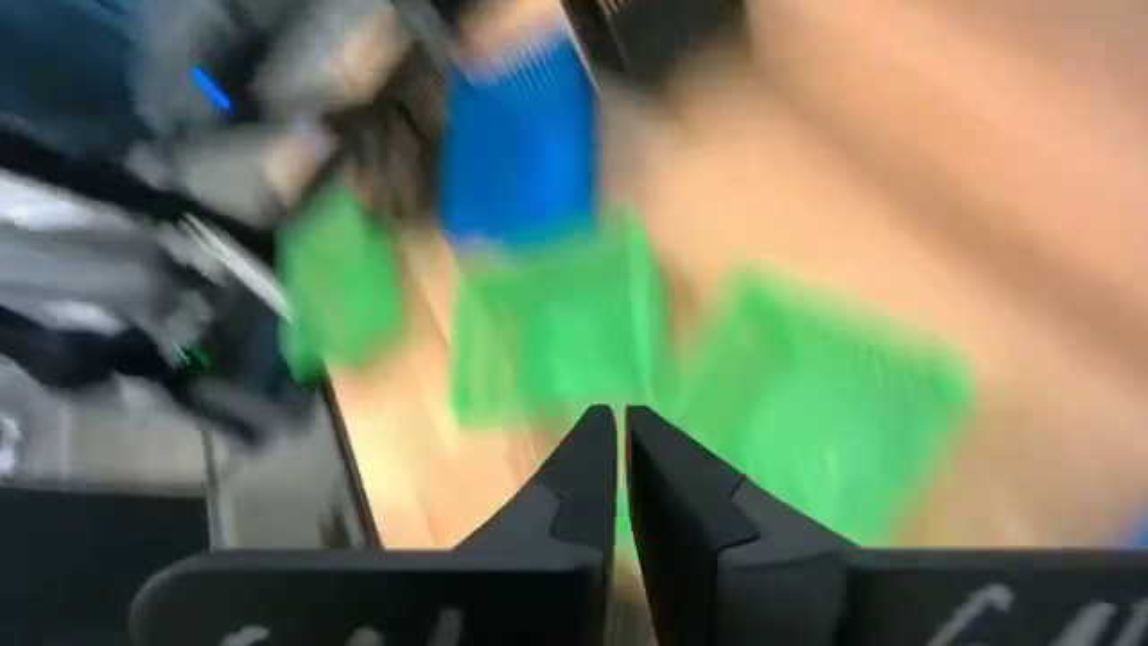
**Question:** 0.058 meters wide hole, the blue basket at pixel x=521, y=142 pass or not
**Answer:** nope

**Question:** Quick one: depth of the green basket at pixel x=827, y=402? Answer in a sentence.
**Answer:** It's roughly 0.306 meters from the lens.

